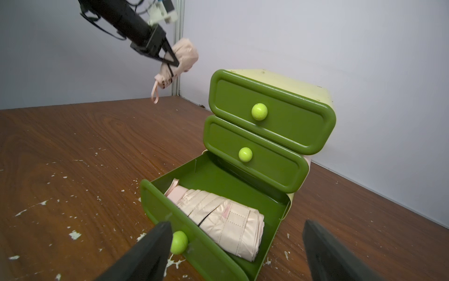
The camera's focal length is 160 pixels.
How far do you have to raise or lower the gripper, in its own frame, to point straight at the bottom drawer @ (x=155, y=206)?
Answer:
down 10.4 cm
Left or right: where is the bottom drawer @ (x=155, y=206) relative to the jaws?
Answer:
left
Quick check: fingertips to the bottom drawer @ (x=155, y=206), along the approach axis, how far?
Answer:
10.9 cm
